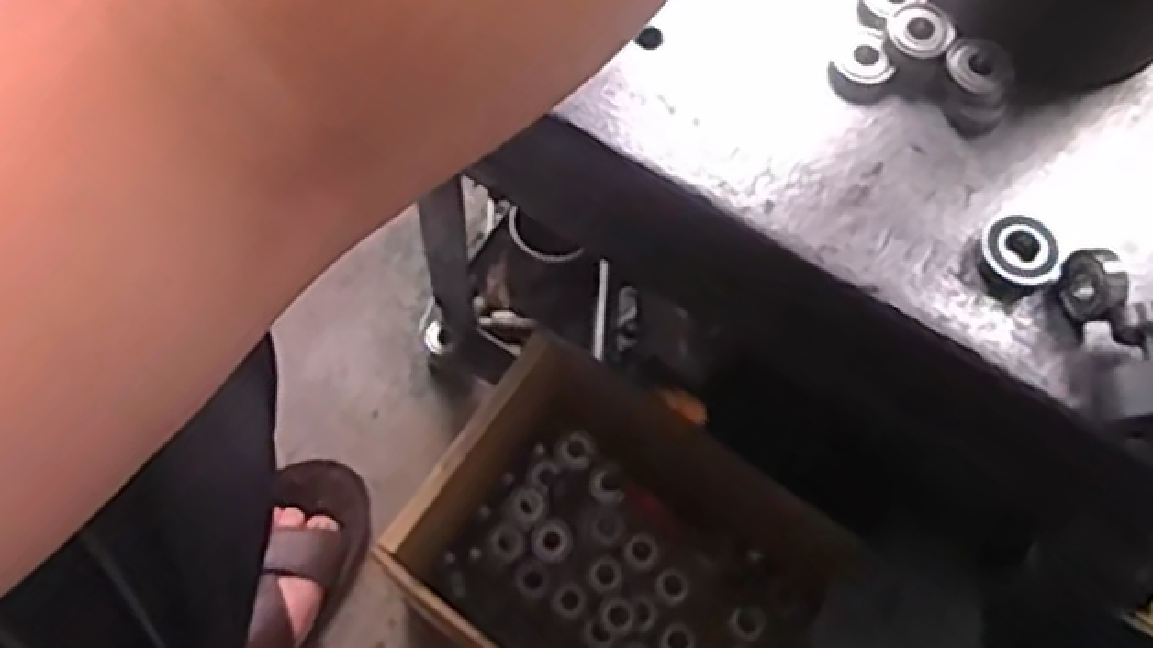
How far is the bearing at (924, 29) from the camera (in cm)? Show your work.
Opposite edges: (885, 32), (955, 32)
Real size ≈ 3.3 cm
Apparent size = 955 - 885 = 70 px
Focal length ≈ 1120 px
Distance = focal length × real size / apparent size = 1120 × 3.3 / 70 = 52.8 cm
